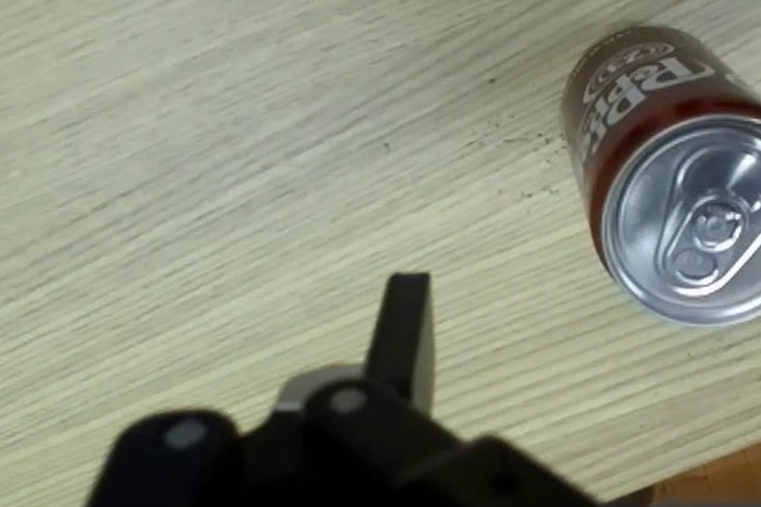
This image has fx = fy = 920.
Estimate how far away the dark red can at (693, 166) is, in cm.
21.3
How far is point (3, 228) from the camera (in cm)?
33.1
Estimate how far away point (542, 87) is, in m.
0.315
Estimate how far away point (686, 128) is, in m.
0.206
